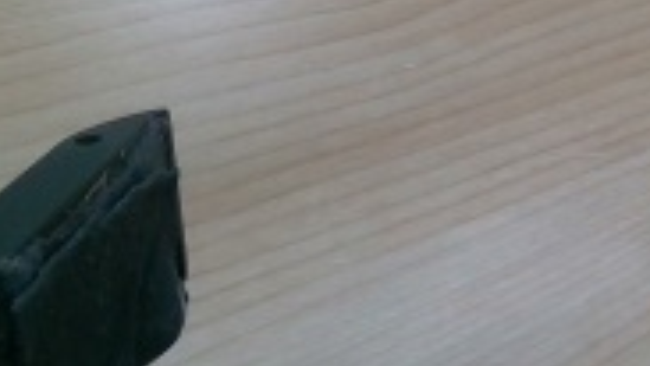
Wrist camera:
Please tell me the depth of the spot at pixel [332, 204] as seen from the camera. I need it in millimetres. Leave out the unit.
147
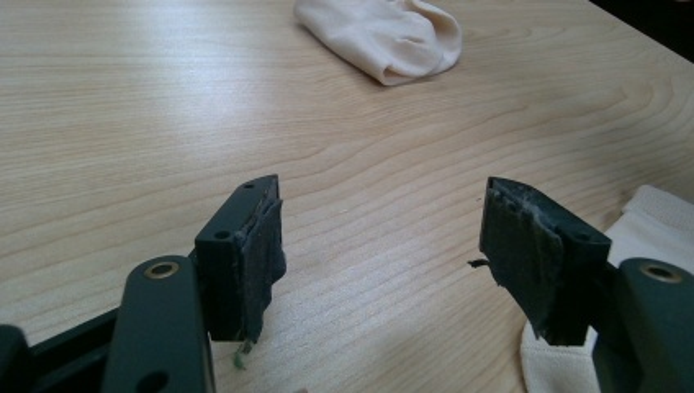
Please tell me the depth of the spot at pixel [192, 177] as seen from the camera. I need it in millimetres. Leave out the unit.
131
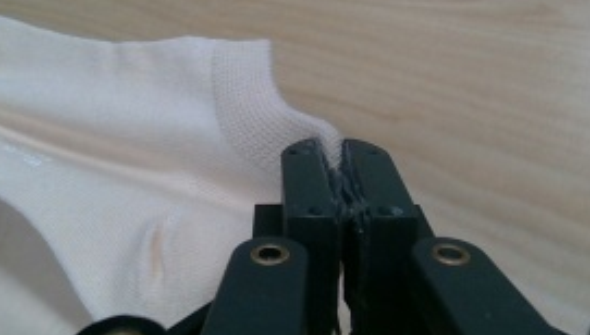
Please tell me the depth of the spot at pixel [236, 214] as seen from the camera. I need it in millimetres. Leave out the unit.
148
